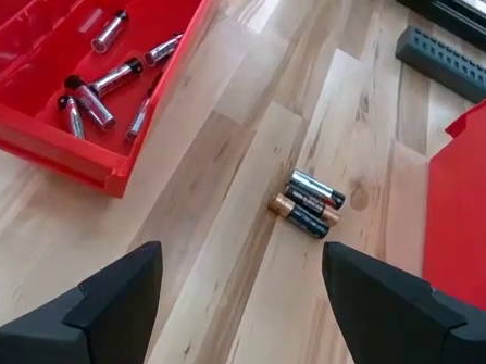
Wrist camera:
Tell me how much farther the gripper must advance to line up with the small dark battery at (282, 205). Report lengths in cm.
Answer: 16.0 centimeters more.
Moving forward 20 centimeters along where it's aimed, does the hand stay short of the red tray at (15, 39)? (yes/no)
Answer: no
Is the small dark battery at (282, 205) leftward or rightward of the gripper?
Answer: I'd say right.
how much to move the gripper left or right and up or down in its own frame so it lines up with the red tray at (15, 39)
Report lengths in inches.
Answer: You'd move 5.0 inches left and 2.9 inches up.
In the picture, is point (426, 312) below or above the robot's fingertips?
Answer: Point (426, 312) appears below the robot's fingertips in the picture.
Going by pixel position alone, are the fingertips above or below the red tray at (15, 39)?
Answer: In the image, the fingertips are below the red tray at (15, 39).
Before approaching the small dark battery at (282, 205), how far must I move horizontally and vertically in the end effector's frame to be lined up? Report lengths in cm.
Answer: You'd move 4.1 centimeters right and 4.4 centimeters down.
